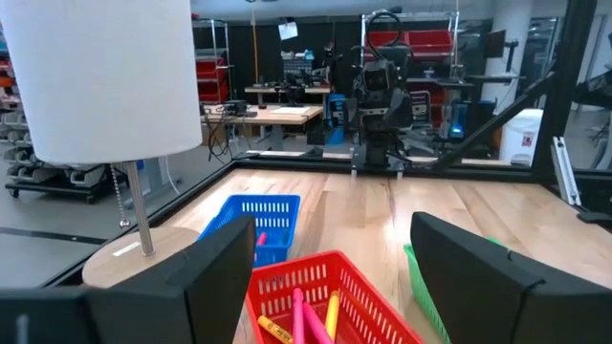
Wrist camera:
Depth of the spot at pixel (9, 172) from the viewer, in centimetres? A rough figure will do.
~283 centimetres
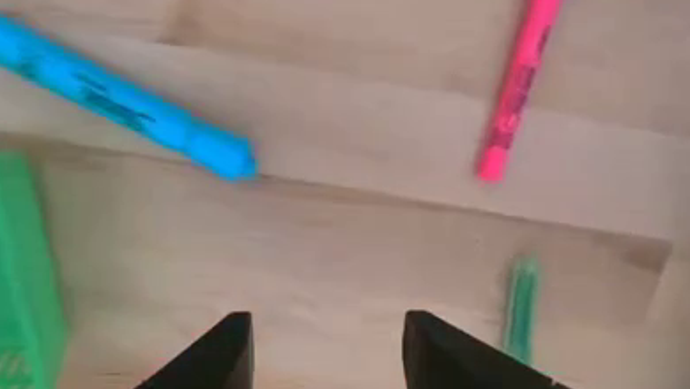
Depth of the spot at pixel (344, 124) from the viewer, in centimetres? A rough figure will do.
~25 centimetres
